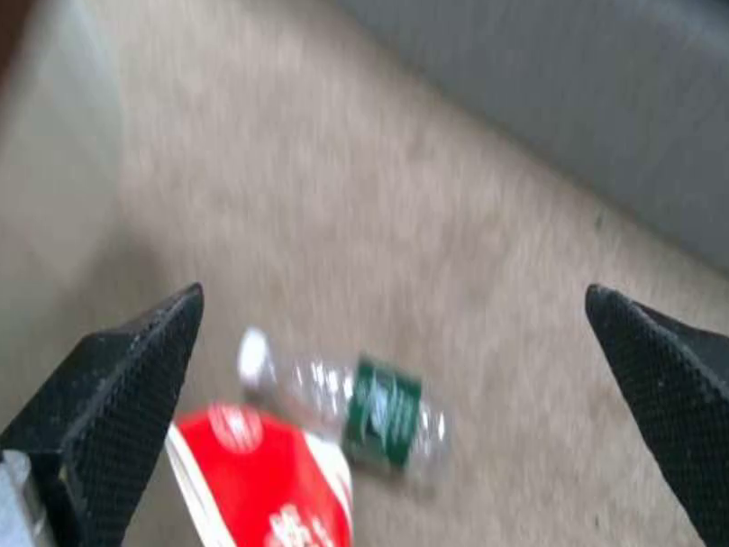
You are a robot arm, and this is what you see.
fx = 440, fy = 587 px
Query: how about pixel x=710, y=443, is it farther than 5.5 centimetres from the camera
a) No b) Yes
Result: b
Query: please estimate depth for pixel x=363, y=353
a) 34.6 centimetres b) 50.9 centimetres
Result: a
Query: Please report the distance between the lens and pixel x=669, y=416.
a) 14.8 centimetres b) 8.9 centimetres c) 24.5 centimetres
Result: b
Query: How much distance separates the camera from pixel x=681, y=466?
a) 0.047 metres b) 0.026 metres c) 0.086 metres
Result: c
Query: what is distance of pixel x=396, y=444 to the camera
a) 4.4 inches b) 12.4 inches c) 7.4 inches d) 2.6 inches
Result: b
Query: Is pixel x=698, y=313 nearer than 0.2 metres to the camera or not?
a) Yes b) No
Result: b
